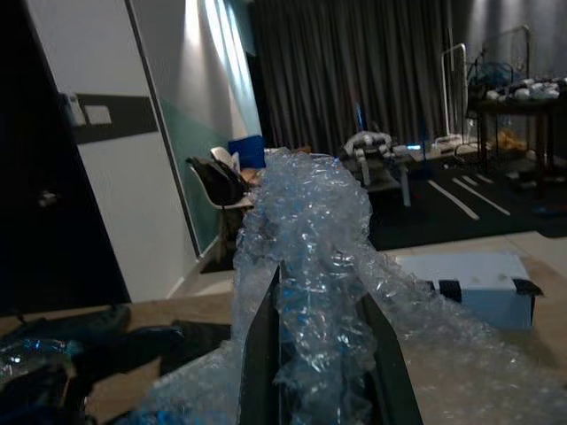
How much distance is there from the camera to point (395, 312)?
0.12 meters

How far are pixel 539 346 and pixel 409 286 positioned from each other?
1.239 feet

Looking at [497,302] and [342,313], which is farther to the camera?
[497,302]

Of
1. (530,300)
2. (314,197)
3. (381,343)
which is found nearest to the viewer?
(381,343)

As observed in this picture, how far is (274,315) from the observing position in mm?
85

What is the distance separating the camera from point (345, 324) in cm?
8.0

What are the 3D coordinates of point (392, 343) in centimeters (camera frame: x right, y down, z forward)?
(2.2, 2.7, 7.3)

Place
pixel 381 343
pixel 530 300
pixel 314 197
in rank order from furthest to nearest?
pixel 530 300
pixel 314 197
pixel 381 343

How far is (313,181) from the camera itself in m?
0.12

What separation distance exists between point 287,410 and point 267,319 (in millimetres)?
19

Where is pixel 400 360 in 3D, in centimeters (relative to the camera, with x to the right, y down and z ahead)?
(2.3, 2.9, 7.0)

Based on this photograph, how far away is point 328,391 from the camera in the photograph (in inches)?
2.85

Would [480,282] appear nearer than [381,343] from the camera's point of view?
No

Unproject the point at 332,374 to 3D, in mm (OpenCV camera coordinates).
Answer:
(10, 34, 74)

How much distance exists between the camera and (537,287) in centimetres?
39.1

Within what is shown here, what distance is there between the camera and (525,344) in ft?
1.30

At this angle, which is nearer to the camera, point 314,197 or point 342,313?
point 342,313

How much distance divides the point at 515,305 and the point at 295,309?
0.42m

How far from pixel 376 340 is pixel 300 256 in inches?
1.33

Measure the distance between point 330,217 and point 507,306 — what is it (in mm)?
394

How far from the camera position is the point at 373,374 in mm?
71

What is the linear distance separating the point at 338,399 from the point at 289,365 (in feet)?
0.04

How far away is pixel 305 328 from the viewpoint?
0.268 feet
